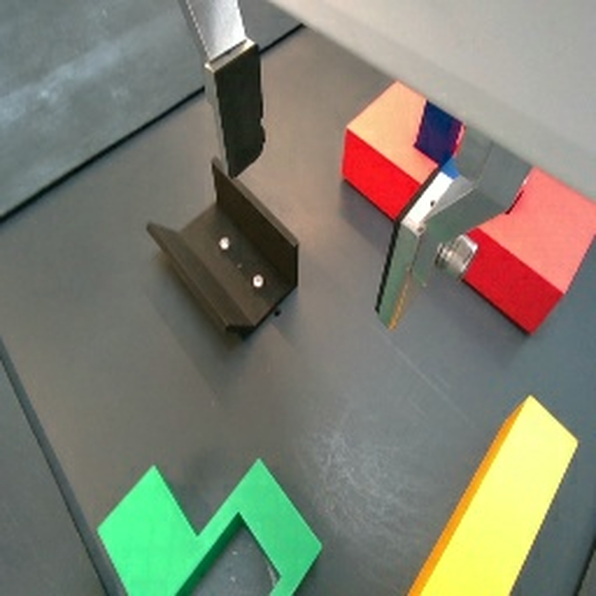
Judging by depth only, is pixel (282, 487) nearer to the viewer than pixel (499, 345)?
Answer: Yes.
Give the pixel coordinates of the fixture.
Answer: (229, 257)
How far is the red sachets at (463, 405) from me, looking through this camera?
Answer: Not in view.
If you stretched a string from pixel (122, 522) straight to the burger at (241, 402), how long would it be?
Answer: Can't see any burger.
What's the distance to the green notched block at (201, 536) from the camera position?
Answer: 23.5 centimeters.
